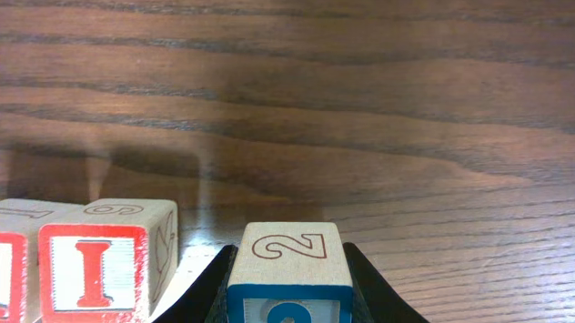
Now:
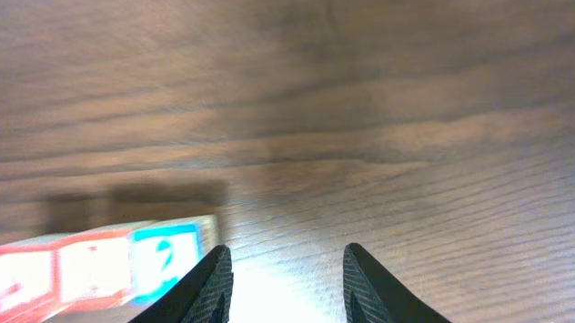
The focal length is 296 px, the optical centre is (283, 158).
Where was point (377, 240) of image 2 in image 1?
[450, 262]
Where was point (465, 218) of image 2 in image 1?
[555, 251]
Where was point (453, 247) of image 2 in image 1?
[532, 282]
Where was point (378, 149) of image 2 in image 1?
[479, 153]
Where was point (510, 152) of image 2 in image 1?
out of view
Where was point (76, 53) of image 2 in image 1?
out of view
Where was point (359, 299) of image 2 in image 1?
on the gripper
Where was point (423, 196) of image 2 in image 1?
[515, 218]
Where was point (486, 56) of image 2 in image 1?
out of view
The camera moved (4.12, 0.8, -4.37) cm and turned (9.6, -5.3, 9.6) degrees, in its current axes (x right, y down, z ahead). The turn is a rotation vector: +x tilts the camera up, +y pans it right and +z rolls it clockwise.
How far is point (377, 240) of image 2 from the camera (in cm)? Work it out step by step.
Same point in image 1: (450, 262)
Lens distortion: small
With the camera's turn undone = (450, 262) rotated by (-9.6, 5.3, -9.6) degrees = (524, 294)
Parallax in x = 524 - 377 = 147 px
Pixels from centre = 524 - 283 = 241 px
Depth = (focal length * move right - pixels from centre * move ahead) / parallax = (296 * 4.12 - 241 * (-4.37)) / 147 = (1219.52 - (-1053.17)) / 147 = 2272.69 / 147 = 15.5 cm
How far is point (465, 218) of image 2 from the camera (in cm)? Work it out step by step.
Same point in image 1: (555, 251)
Lens distortion: small
With the camera's turn undone = (555, 251) rotated by (-9.6, 5.3, -9.6) degrees = (649, 263)
Parallax in x = 649 - 465 = 184 px
Pixels from centre = 649 - 283 = 366 px
Depth = (focal length * move right - pixels from centre * move ahead) / parallax = (296 * 4.12 - 366 * (-4.37)) / 184 = (1219.52 - (-1599.42)) / 184 = 2818.94 / 184 = 15.3 cm
